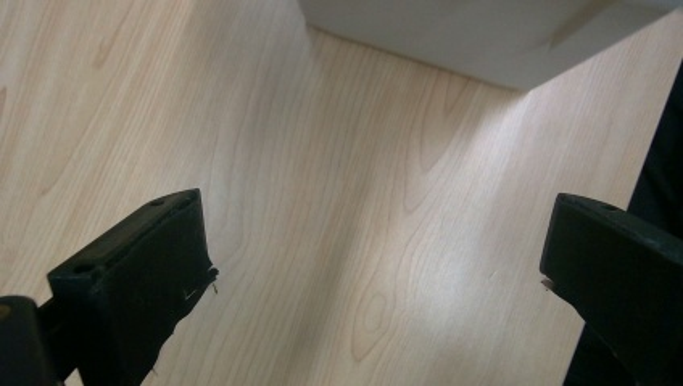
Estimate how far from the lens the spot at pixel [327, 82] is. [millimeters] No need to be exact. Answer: About 222 millimeters.
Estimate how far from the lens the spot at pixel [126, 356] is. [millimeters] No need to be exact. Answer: About 63 millimeters.
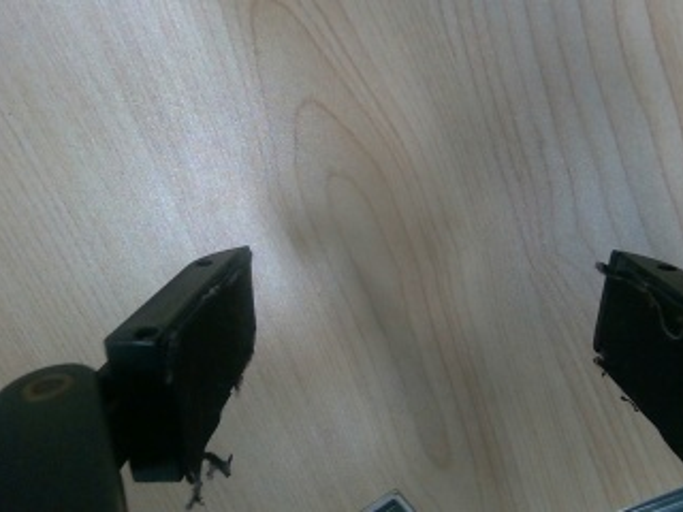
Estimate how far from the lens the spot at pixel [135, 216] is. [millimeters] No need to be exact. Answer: About 140 millimeters.
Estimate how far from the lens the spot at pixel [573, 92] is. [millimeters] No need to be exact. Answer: About 129 millimeters.
